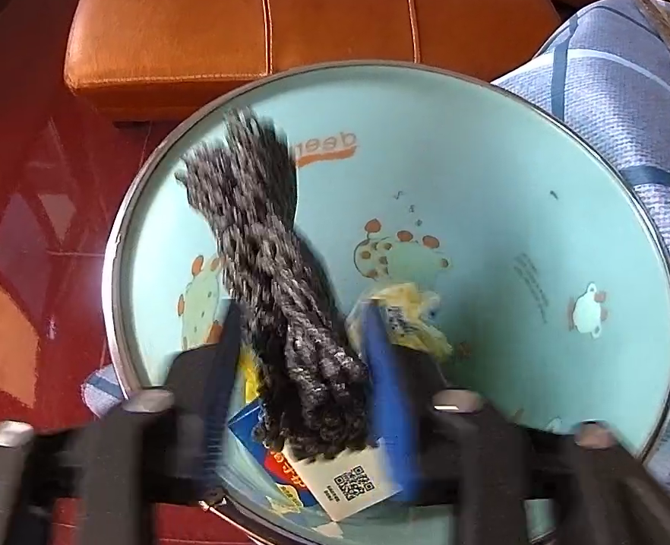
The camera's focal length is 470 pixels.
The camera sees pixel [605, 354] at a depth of 19.0 cm.
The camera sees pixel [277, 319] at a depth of 11.5 cm.
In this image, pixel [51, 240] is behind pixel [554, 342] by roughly 56.4 cm.
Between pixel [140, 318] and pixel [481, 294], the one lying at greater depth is pixel [481, 294].
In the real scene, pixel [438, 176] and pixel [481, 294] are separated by 8.6 cm, point to point.
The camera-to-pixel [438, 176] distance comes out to 26.6 cm.
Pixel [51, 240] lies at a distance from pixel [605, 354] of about 92.0 cm.
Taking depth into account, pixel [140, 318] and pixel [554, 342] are 20.9 cm apart.
